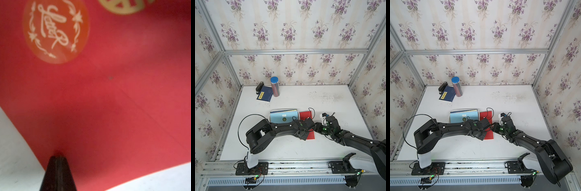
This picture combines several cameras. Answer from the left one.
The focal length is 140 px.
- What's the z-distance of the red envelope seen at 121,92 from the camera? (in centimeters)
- In camera coordinates, the red envelope seen at 121,92 has a depth of 9.0cm.
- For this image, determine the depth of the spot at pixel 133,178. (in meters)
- The camera is separated from the spot at pixel 133,178 by 0.112m.
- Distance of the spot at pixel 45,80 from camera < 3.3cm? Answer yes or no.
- no
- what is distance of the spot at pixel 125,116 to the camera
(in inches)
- Seen from the camera, the spot at pixel 125,116 lies at a depth of 3.8in.
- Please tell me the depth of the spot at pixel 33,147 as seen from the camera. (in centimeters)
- The spot at pixel 33,147 lies at roughly 8.8cm from the camera.
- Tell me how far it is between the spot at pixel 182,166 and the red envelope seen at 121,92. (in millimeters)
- A string stretched from the spot at pixel 182,166 to the red envelope seen at 121,92 would measure 70mm.
